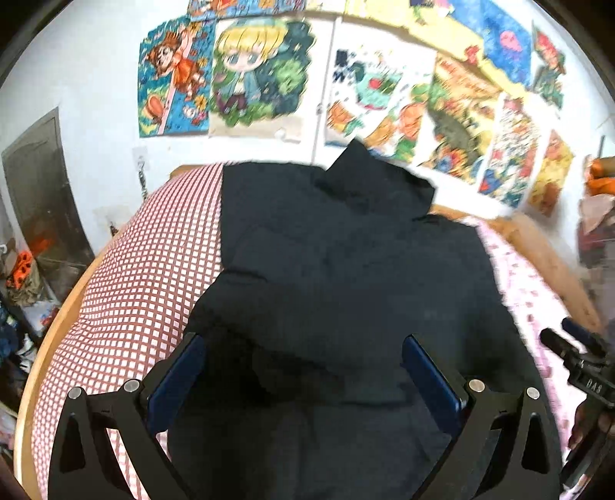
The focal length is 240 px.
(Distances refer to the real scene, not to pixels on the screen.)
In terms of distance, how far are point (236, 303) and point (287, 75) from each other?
0.541m

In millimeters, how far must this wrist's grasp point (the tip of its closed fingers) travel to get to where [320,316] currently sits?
88

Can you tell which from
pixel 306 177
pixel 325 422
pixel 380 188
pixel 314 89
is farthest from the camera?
pixel 314 89

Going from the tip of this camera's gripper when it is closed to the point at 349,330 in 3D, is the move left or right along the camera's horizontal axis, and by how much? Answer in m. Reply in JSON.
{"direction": "right", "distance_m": 0.044}

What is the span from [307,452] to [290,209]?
27.0 centimetres

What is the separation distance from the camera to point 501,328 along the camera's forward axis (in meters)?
0.276

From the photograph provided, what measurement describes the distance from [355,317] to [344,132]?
501 mm

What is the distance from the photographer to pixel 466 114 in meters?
0.445

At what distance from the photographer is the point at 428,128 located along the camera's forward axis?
499mm

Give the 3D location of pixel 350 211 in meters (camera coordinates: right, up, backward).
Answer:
(0.064, 0.076, -0.315)

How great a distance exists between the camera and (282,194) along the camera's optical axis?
1.007 ft

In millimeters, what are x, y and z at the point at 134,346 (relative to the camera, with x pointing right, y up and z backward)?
(-156, -73, -169)

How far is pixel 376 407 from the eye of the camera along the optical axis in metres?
0.186

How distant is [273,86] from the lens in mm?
449

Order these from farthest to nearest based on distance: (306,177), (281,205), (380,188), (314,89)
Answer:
(314,89)
(380,188)
(306,177)
(281,205)

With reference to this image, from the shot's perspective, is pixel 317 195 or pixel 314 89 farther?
pixel 314 89

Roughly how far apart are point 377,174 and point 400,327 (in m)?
0.279

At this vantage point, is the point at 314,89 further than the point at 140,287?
Yes

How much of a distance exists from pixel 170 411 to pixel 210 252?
21.3 cm

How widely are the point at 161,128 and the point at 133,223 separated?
41.5 centimetres

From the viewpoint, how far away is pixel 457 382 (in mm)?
66

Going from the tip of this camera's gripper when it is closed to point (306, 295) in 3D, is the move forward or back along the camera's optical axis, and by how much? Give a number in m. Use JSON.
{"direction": "forward", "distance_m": 0.095}

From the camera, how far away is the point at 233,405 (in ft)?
0.539

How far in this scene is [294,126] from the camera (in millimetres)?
523

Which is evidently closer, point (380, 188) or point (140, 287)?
point (140, 287)

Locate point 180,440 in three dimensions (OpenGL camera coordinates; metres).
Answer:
(-0.097, -0.136, -0.130)

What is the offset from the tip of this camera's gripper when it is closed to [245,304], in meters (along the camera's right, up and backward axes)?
(-0.053, 0.000, -0.081)
